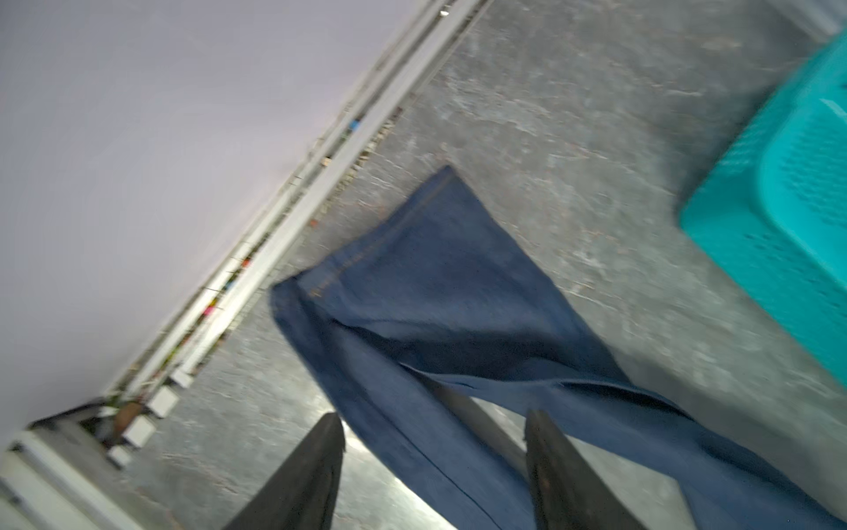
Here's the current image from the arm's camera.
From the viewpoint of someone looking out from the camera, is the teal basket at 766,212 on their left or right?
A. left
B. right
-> B. right
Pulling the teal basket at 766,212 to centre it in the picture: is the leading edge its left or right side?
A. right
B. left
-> B. left
